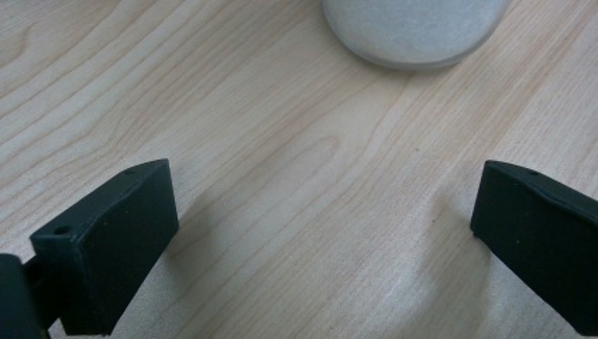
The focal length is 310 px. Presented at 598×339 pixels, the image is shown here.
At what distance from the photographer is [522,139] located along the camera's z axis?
0.462 ft

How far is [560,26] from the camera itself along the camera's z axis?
6.46 inches

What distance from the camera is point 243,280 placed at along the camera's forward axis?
0.119m

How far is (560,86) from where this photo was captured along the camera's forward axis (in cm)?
15.1

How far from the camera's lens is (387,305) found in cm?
11.7

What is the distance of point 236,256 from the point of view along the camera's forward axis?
122 millimetres

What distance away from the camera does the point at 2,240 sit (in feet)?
0.398

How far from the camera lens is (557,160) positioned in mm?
137

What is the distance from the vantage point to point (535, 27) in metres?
0.164

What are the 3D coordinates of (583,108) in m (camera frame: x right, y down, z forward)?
(0.136, -0.030, 0.146)
